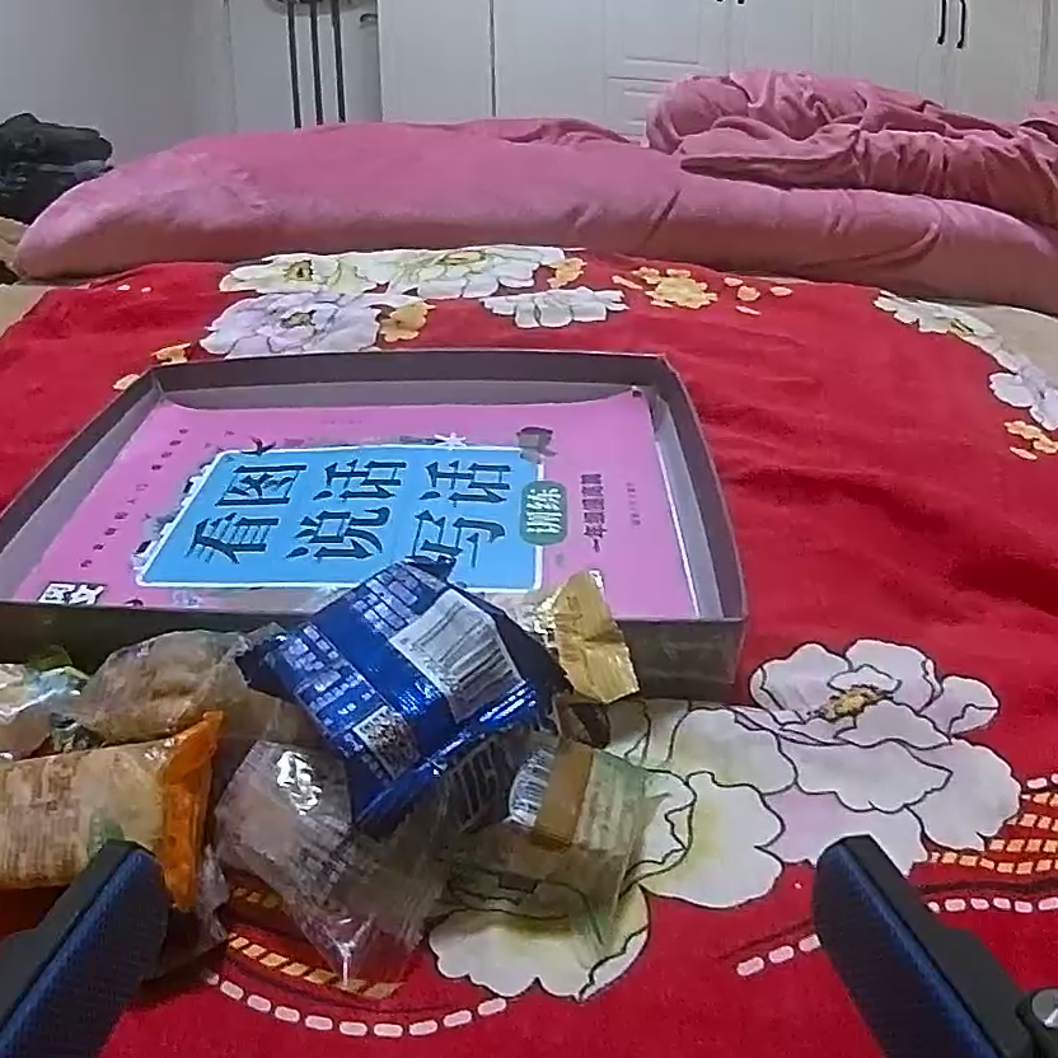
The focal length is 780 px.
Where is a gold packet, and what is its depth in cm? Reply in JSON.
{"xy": [588, 640], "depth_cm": 21.7}
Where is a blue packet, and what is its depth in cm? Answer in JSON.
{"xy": [397, 678], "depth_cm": 18.7}
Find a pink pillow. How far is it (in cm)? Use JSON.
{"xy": [314, 201], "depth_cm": 69.9}
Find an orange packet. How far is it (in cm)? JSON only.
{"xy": [73, 805], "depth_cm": 17.8}
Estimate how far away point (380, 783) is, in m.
0.176
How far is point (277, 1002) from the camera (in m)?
0.171
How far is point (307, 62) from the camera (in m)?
2.683
